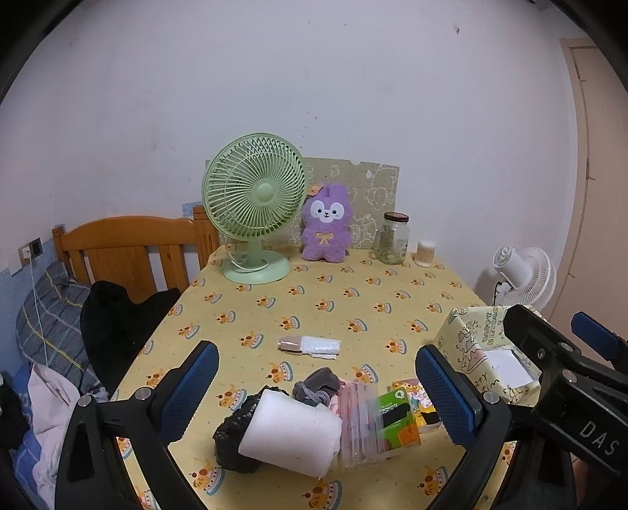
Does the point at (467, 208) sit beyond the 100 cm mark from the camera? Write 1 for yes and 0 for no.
0

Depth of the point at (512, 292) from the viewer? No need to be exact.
Approximately 66 cm.

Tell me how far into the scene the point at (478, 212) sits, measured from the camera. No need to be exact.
Approximately 72 cm.

